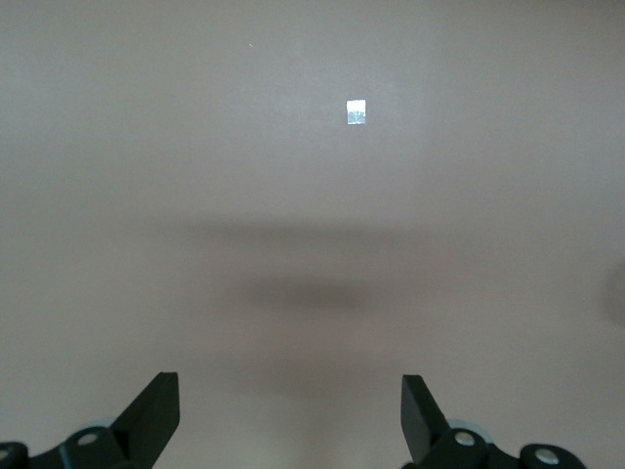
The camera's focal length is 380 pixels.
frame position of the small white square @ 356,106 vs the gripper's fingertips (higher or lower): Higher.
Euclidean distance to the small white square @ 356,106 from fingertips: 42.2 centimetres.
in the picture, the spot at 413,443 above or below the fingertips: Below.
